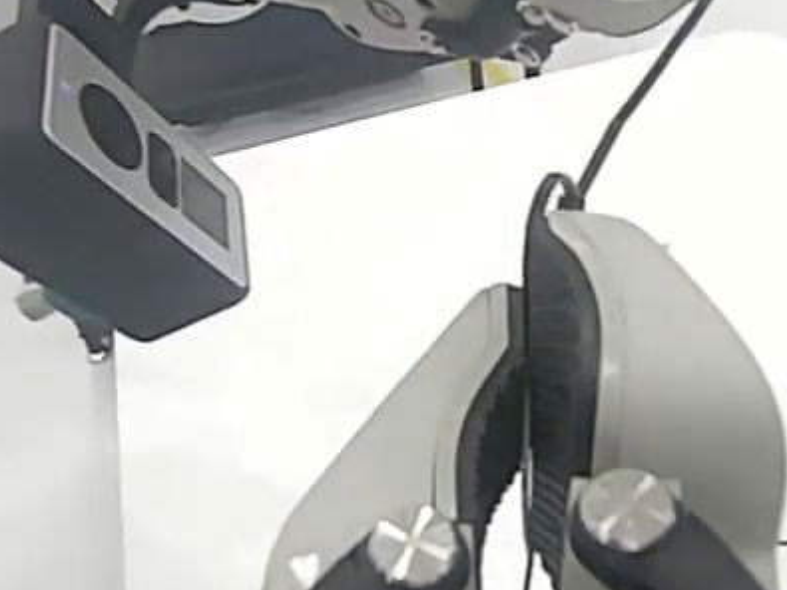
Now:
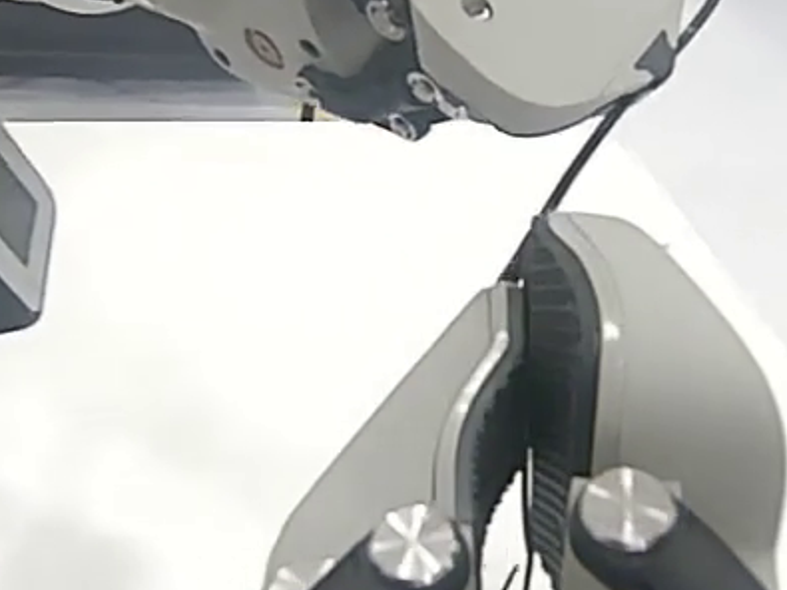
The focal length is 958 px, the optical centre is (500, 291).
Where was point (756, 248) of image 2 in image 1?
out of view
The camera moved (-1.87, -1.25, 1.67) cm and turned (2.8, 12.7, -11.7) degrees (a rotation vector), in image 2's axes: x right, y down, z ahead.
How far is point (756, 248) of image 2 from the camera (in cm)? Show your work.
Match in image 1: out of view, so can't triangulate
Depth by eye ≈ 207.5 cm
